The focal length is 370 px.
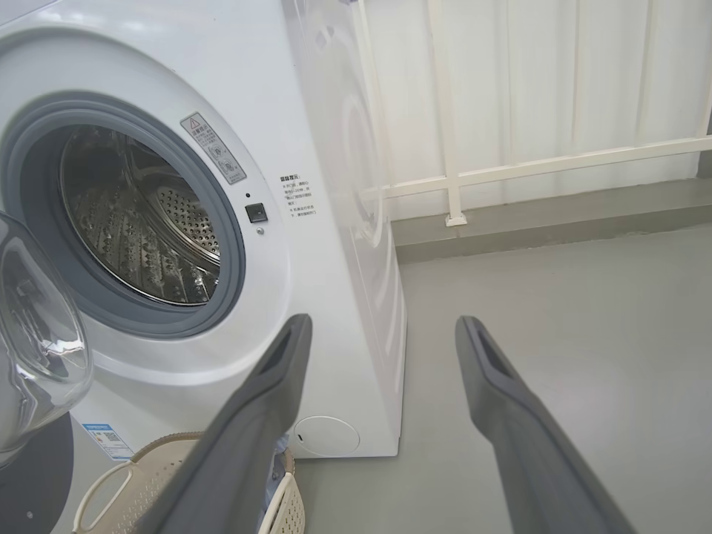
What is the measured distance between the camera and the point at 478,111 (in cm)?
108.1

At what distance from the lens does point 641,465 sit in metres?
0.498

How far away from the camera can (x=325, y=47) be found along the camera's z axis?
0.409 m

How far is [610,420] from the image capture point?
57.3 cm

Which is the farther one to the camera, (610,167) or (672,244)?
(610,167)

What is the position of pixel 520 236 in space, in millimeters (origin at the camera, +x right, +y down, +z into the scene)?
(520, -94, 1132)

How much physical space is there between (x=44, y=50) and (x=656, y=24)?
4.305 ft

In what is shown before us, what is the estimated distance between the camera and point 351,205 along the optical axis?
47.3 centimetres

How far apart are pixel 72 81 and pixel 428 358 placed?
2.432 ft

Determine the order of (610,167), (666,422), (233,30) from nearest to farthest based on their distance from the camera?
(233,30) < (666,422) < (610,167)

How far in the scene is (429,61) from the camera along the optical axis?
1022 mm

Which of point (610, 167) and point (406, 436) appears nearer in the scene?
point (406, 436)

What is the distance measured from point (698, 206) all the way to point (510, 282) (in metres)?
0.609

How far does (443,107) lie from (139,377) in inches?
38.80

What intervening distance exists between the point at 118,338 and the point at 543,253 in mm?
1097

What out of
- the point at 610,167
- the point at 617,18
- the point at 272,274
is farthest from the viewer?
the point at 610,167

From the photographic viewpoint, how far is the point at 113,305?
551 millimetres

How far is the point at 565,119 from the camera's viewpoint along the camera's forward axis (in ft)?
3.447

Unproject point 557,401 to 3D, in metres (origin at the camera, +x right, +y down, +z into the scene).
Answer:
(0.360, 0.242, 0.632)

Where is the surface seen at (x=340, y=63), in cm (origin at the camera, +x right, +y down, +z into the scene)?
(-2.1, -26.8, 47.6)

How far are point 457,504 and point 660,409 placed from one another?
0.375 meters

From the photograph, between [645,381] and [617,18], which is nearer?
[645,381]

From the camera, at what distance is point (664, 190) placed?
1108 mm
